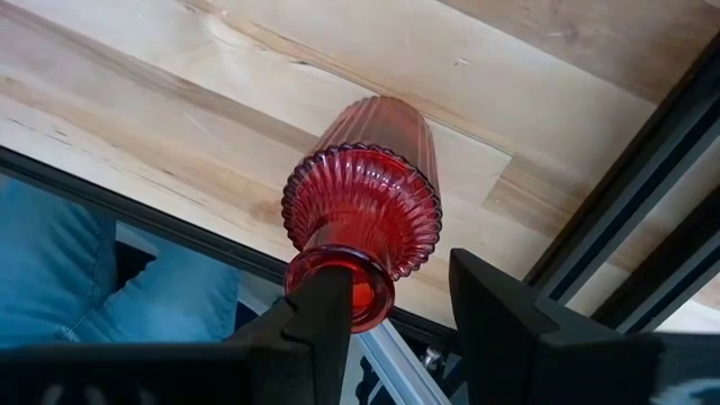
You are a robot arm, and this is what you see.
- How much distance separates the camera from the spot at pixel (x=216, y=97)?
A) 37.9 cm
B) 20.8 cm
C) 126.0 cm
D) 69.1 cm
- B
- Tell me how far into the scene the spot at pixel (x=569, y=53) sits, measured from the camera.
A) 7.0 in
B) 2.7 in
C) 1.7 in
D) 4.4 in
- A
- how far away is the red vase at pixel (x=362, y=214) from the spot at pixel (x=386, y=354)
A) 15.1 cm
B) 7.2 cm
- A
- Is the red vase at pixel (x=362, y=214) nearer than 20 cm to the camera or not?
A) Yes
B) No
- A
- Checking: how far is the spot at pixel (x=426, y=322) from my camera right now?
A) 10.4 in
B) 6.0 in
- A
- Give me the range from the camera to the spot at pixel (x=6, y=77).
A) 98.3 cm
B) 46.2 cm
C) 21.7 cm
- C
